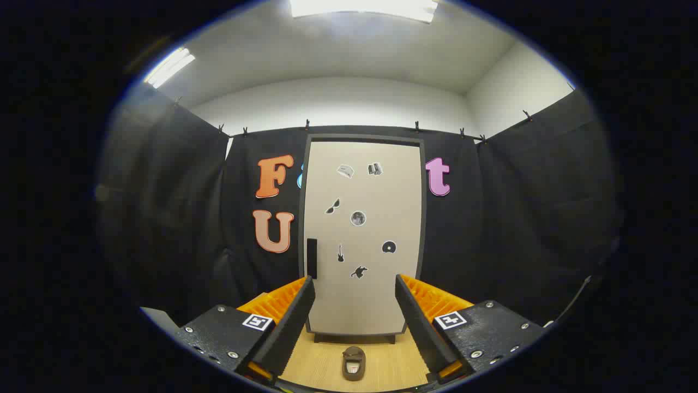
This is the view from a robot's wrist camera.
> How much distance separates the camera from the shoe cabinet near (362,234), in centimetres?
51 centimetres
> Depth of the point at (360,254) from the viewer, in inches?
20 inches
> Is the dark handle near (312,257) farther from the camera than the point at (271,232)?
No
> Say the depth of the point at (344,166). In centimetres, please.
53 centimetres
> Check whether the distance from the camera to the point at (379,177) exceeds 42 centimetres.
Yes
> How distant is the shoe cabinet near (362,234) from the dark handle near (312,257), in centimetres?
17 centimetres
